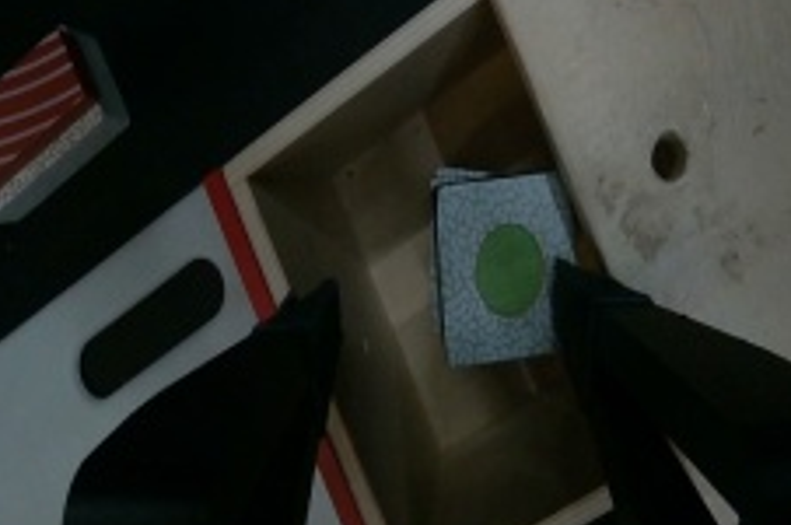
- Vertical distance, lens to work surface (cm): 25
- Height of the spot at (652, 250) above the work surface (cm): 11
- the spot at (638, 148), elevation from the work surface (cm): 11
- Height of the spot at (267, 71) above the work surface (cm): 0
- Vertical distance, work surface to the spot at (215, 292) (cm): 0
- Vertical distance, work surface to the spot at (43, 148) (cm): 2
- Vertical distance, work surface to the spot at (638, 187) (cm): 11
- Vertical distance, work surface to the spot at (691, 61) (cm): 11
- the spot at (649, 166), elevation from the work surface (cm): 11
